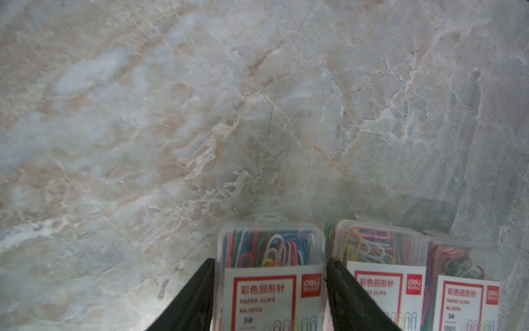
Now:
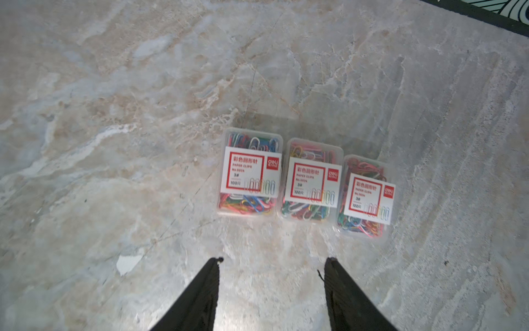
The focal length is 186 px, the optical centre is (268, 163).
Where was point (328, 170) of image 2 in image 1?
[407, 277]
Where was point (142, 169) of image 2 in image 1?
[83, 298]
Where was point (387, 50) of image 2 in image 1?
[459, 62]
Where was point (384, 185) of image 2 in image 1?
[486, 286]
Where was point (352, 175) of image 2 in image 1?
[440, 278]
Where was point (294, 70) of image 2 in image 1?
[333, 100]
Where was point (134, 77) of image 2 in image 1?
[58, 130]
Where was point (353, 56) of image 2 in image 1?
[416, 74]
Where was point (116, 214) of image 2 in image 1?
out of view
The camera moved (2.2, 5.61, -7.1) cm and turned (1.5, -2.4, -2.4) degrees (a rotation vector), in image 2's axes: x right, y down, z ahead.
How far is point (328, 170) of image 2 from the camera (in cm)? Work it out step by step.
Same point in image 1: (407, 277)
Lens distortion: small, but non-square pixels can throw off triangulation
Estimated depth ≈ 16.5 cm
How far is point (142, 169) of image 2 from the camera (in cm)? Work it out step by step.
Same point in image 1: (83, 298)
Lens distortion: small, but non-square pixels can throw off triangulation
Estimated depth ≈ 16.5 cm
